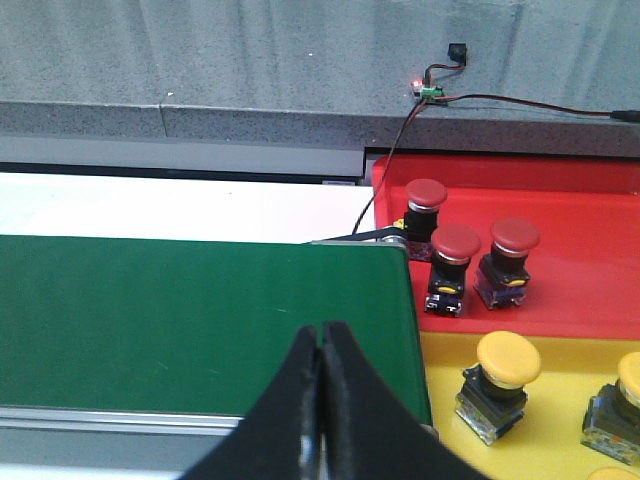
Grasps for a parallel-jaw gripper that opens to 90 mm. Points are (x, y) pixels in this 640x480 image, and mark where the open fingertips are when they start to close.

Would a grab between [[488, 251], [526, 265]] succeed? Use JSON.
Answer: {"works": false, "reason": "too_narrow"}

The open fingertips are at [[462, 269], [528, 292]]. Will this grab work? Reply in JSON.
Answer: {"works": false, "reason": "slips"}

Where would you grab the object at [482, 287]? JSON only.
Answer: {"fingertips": [[477, 246], [538, 270]]}

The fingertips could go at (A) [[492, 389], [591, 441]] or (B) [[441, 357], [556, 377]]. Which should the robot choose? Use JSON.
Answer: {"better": "B", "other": "finger_hits_object"}

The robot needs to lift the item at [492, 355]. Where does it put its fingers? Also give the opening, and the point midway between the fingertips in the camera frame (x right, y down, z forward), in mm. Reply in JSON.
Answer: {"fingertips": [[454, 361], [546, 406]], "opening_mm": 60, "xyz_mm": [118, 100, 323]}

